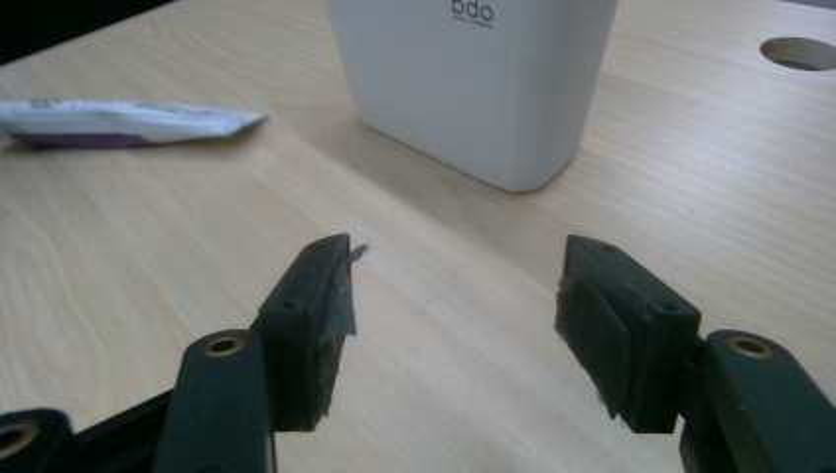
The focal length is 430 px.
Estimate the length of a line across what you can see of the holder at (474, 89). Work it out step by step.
True span ≈ 14.3 cm
Opposite edges: (351, 96), (592, 96)
Span in the image = 592 − 351 = 241 px
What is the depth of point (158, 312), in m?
0.206
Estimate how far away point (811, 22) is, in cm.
32.8
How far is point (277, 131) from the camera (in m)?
0.296
